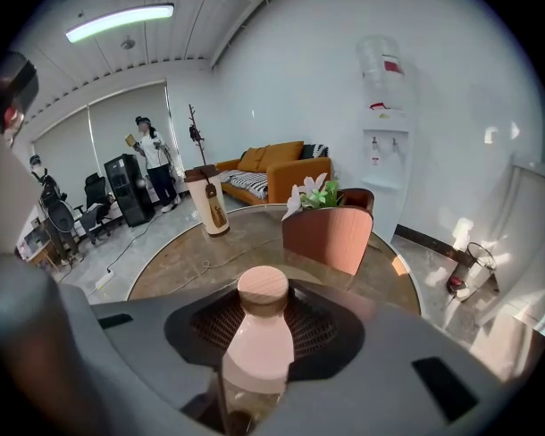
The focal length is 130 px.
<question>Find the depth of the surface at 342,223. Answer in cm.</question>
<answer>It's about 18.8 cm away.</answer>
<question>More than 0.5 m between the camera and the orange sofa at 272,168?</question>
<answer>yes</answer>
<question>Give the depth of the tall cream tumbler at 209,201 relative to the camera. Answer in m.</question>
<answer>Close to 0.300 m.</answer>
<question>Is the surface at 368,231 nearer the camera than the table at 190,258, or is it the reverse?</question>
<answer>That's the surface at 368,231.</answer>
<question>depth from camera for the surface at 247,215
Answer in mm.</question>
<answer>It's about 469 mm away.</answer>
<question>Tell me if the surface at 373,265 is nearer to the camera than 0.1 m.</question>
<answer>no</answer>
